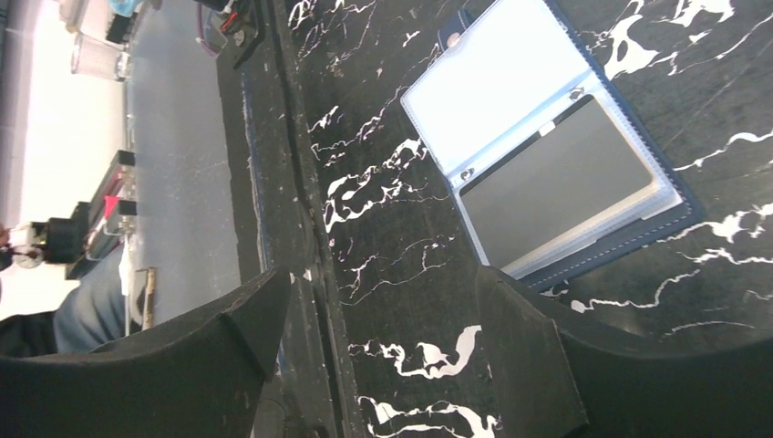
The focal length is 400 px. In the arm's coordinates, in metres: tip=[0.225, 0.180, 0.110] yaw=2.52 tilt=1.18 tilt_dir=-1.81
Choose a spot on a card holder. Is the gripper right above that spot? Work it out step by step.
Card holder: pixel (516, 95)
Where the gripper would land: (502, 276)
Error right in the picture ~ 0.021 m
Error up in the picture ~ 0.095 m
Picture right, in the arm's axes = (cos(yaw), sin(yaw)) = (cos(2.52), sin(2.52)) = (-0.813, 0.582)
Picture up, in the arm's axes = (-sin(yaw), cos(yaw)) = (-0.582, -0.813)
Move = error right * picture right + error up * picture up = 0.021 * (-0.813, 0.582) + 0.095 * (-0.582, -0.813) = (-0.072, -0.065) m
Target = tip + move = (0.225, 0.180) + (-0.072, -0.065) = (0.153, 0.115) m
Length of the move = sqrt((-0.072)**2 + (-0.065)**2) = 0.097 m
Lined up (within 0.02 m)? 0.097 >= 0.02, so no
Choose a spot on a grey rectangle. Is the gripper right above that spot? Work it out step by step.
Grey rectangle: pixel (578, 171)
Where the gripper would land: (502, 276)
Error right in the picture ~ 0.049 m
Error up in the picture ~ 0.048 m
Picture right, in the arm's axes = (cos(yaw), sin(yaw)) = (cos(2.52), sin(2.52)) = (-0.813, 0.582)
Picture up, in the arm's axes = (-sin(yaw), cos(yaw)) = (-0.582, -0.813)
Move = error right * picture right + error up * picture up = 0.049 * (-0.813, 0.582) + 0.048 * (-0.582, -0.813) = (-0.068, -0.011) m
Target = tip + move = (0.225, 0.180) + (-0.068, -0.011) = (0.157, 0.169) m
Length of the move = sqrt((-0.068)**2 + (-0.011)**2) = 0.069 m
Lined up (within 0.02 m)? 0.069 >= 0.02, so no
